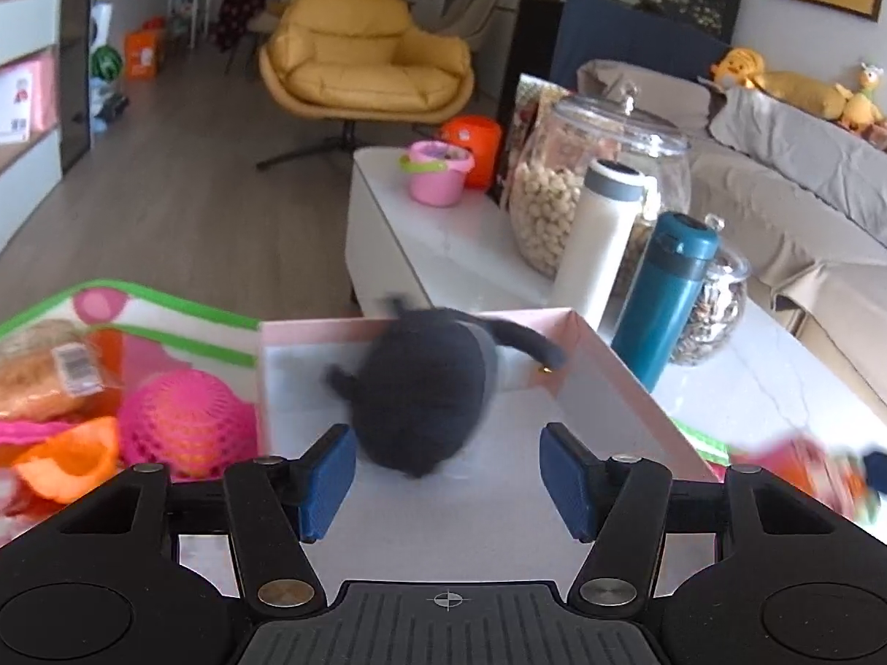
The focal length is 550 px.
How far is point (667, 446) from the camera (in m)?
0.265
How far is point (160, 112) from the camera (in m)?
2.582
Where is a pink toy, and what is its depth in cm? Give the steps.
Pixel: (438, 168)
Endpoints: (400, 163), (464, 182)
Span in pixels = sqrt((464 - 400)**2 + (182 - 163)**2) = 67 px
Real span ~ 11.5 cm
Distance from the camera = focal length * real span / span in pixels = 550 * 11.5 / 67 = 94.4 cm
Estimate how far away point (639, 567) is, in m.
0.063
